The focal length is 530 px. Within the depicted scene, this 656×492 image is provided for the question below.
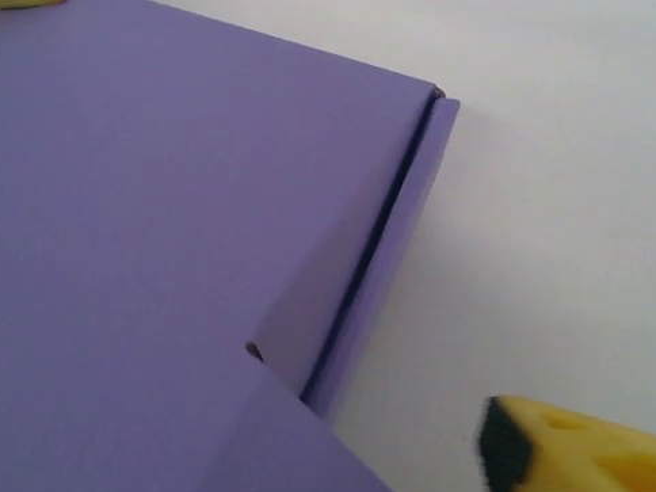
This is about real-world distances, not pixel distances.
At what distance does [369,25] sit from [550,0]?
0.261 ft

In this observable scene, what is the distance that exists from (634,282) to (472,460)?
7.9cm

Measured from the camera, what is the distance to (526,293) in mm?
172

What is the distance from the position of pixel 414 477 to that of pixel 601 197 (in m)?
0.11

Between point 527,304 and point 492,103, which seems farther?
point 492,103

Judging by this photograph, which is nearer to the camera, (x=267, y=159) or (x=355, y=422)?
(x=267, y=159)

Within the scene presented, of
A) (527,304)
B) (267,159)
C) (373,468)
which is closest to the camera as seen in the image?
(267,159)

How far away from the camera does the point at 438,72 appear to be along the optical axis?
0.21 m

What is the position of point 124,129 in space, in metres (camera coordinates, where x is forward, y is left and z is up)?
(0.127, 0.050, 0.029)

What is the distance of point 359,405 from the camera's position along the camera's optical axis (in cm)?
15.6

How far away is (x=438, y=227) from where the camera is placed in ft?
0.59

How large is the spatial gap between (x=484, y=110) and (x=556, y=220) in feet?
0.16

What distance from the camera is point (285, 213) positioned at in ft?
0.39

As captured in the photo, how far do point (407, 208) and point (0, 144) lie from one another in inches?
3.95

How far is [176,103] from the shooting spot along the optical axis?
0.14 m

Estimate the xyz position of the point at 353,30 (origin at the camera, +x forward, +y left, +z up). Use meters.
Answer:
(0.217, -0.010, 0.089)

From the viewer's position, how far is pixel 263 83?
0.15 meters

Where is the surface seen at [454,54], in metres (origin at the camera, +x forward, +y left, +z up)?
(0.212, -0.051, 0.077)

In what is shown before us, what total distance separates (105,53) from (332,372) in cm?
11.1

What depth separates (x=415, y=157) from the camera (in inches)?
5.85

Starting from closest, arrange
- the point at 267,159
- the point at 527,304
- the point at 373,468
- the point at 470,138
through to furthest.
the point at 267,159
the point at 373,468
the point at 527,304
the point at 470,138

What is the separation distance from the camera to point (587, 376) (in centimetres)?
16.2

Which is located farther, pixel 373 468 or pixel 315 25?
pixel 315 25
